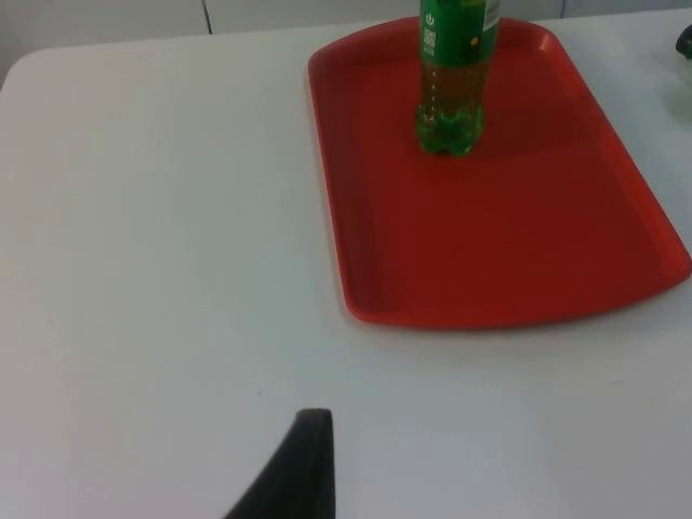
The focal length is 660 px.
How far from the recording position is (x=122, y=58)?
70.4 centimetres

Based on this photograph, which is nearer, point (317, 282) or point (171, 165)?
point (317, 282)

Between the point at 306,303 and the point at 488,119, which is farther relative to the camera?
the point at 488,119

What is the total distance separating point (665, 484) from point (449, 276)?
0.195 meters

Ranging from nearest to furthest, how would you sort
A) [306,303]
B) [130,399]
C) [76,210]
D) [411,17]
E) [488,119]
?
1. [130,399]
2. [306,303]
3. [76,210]
4. [488,119]
5. [411,17]

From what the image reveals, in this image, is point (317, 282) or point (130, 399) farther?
point (317, 282)

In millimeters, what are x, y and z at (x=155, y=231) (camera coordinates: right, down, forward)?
(-158, -32, 540)

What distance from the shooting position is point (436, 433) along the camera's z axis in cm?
42.1

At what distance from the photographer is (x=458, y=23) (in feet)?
1.578

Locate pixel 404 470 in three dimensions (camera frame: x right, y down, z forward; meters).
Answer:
(0.033, 0.122, 0.406)

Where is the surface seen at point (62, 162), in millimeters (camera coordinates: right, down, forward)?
(-258, -97, 599)

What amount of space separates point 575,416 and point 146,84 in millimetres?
511

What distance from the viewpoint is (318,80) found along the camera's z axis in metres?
0.650

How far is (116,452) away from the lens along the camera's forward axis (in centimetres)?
41.9

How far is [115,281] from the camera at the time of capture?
50.8cm

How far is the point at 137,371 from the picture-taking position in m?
0.457

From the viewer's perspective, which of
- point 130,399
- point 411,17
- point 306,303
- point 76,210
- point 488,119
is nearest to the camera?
point 130,399

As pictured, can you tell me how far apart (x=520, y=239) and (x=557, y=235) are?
29 mm

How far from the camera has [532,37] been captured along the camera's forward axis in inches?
26.80

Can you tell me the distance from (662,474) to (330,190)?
1.018 feet

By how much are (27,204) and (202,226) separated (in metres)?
0.155

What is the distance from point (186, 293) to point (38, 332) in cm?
10.6

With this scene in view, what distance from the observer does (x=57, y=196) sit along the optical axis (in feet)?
1.874
